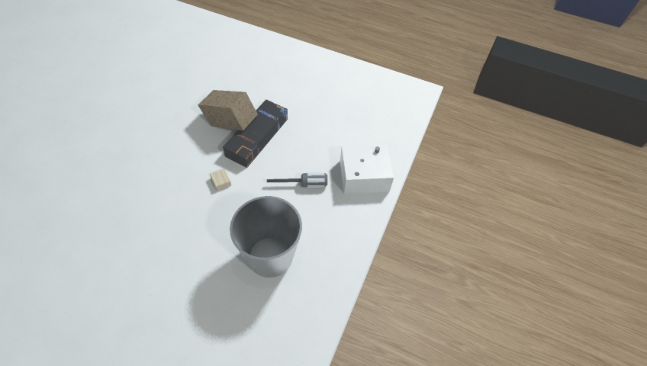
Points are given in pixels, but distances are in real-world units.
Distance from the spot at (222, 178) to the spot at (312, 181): 137 mm
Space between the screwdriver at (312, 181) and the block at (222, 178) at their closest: 54 mm
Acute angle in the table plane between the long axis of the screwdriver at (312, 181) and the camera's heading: 84 degrees
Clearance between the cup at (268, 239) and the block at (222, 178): 102 mm
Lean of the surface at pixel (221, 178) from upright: 89 degrees
